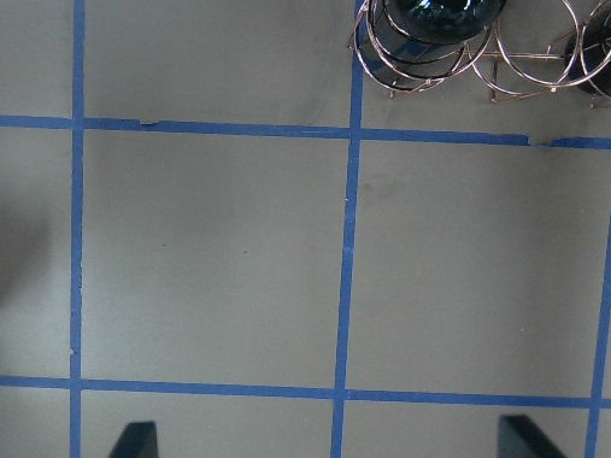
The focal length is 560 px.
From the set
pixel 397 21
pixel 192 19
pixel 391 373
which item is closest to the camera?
pixel 397 21

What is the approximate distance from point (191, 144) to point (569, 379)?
40.8 cm

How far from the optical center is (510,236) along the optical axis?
507 millimetres

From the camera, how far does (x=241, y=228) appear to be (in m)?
0.498

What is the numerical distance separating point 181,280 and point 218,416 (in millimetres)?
133

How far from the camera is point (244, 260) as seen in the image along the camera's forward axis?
1.646 feet

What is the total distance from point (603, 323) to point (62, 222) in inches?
19.69

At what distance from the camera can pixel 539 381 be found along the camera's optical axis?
524 millimetres

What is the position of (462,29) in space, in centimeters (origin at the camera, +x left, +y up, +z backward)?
(-9.0, 11.5, -32.3)

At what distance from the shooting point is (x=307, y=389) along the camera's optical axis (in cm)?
51.8

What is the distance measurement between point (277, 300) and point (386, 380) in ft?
0.410

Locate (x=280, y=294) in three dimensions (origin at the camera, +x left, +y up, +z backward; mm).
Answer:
(23, -60, -507)

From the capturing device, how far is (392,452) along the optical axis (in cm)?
52.8

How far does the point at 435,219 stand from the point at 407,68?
15.5 centimetres

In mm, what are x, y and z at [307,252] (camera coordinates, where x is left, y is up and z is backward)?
(-2, -21, -503)

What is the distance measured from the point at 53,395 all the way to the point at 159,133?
26.3 cm

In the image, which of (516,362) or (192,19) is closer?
(192,19)

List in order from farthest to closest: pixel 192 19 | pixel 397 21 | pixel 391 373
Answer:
pixel 391 373 > pixel 192 19 > pixel 397 21

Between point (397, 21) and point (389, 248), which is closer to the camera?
point (397, 21)

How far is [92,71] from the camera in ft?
1.567

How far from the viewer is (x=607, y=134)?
49.9cm

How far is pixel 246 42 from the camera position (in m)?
0.479

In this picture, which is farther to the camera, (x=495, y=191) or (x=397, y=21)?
(x=495, y=191)
